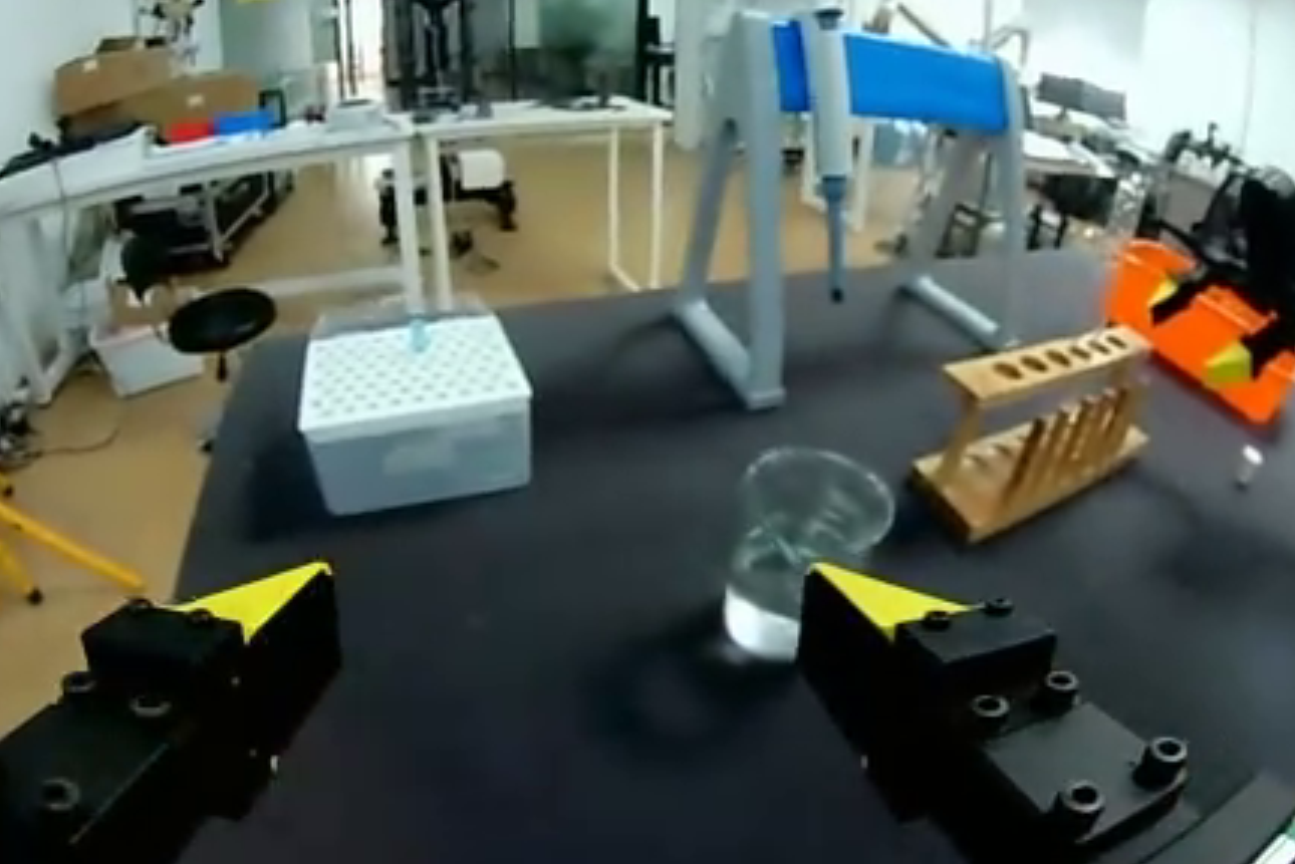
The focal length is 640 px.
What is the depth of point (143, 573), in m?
1.183
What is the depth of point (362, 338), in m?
0.404
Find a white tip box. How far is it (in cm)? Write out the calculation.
Pixel: (417, 404)
Endpoints: (302, 430), (529, 395)
Size in the image = √((529 - 302)² + (430 - 395)²) = 230 px
Physical size ≈ 12.5 cm
Distance = focal length × physical size / size in the image = 640 × 12.5 / 230 = 34.8 cm
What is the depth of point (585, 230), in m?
3.190
